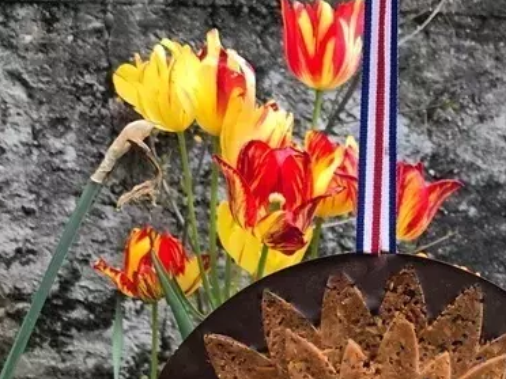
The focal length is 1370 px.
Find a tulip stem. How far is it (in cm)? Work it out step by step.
Position in the image: (193, 216)
Opposite edges: (178, 132), (210, 307)
Apparent size = sqrt((210 - 178)**2 + (307 - 132)**2) = 178 px
True size ~ 12.0 cm
Distance = focal length * true size / apparent size = 1370 * 12.0 / 178 = 92.4 cm
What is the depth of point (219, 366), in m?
0.77
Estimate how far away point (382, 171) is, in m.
0.78
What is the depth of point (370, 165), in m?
0.78
